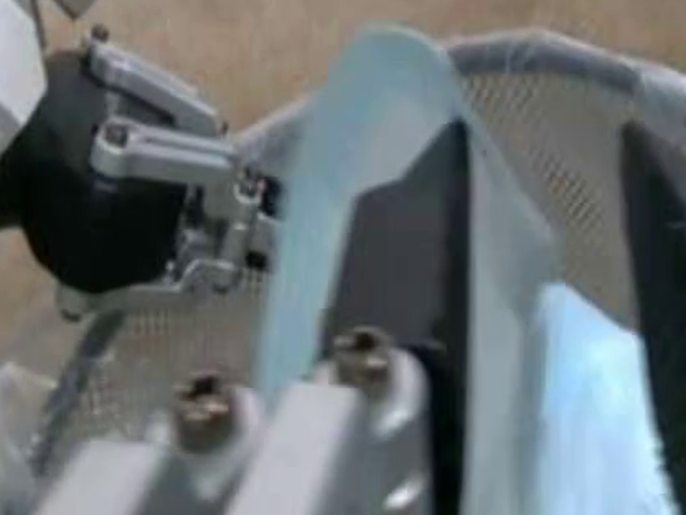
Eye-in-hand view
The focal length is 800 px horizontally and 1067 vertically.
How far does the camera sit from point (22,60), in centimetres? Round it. roughly 21 cm
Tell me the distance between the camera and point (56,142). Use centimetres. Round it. roughly 21 cm
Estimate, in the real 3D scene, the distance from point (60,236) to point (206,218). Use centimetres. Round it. roughly 4 cm
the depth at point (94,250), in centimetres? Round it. roughly 21 cm
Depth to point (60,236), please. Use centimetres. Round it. roughly 21 cm
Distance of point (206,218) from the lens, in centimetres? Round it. roughly 23 cm
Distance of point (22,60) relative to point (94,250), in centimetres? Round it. roughly 4 cm
